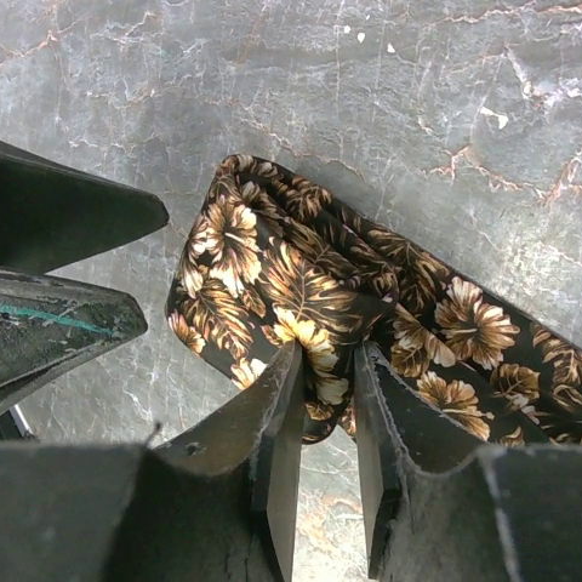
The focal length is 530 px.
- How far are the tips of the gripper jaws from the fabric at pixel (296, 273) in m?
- Measured at the fingertips, my distance to the fabric is 0.03 metres.
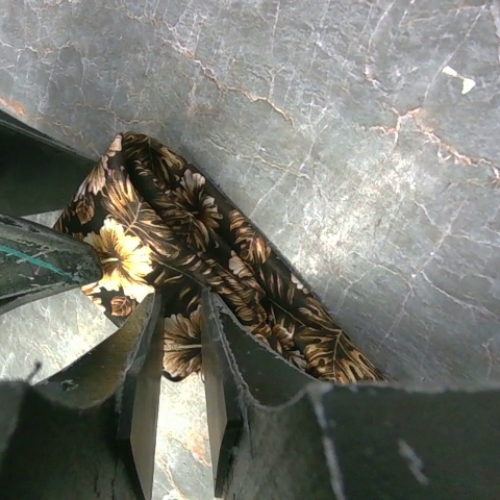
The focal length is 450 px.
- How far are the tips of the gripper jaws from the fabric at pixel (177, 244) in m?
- Measured at the fingertips, my distance to the fabric is 0.02 metres.
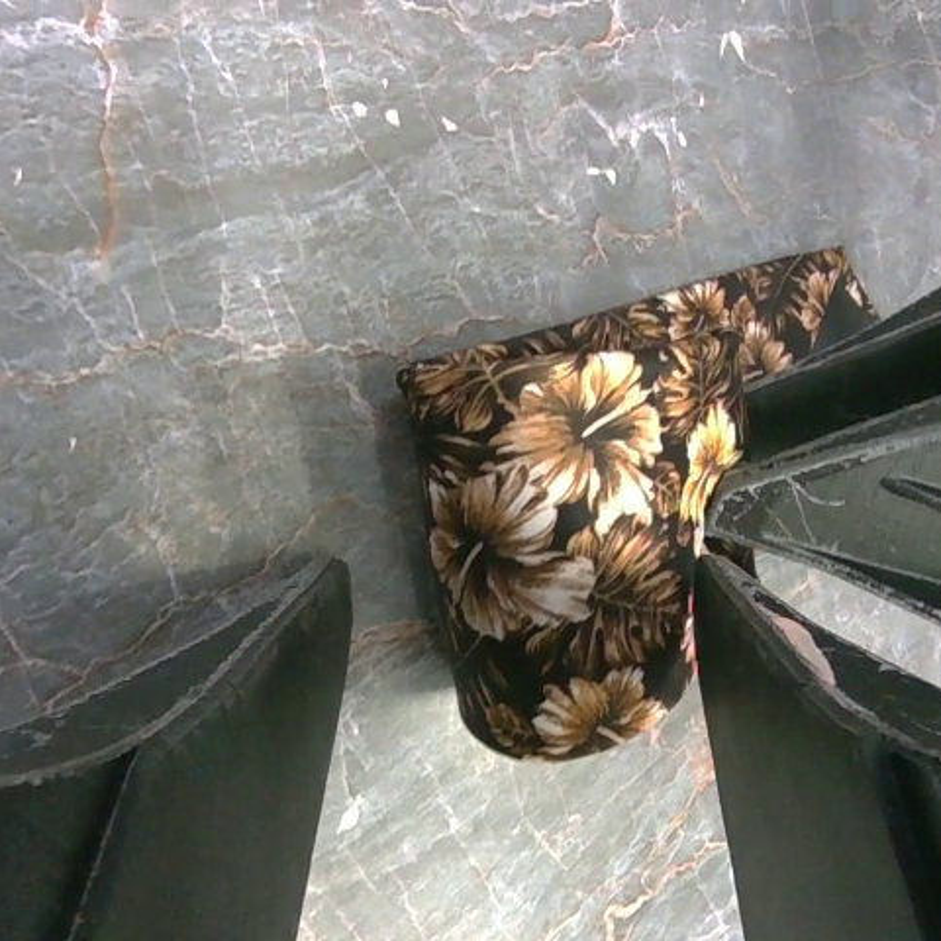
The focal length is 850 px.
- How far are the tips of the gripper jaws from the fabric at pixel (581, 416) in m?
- Measured at the fingertips, my distance to the fabric at pixel (581, 416) is 0.04 metres.
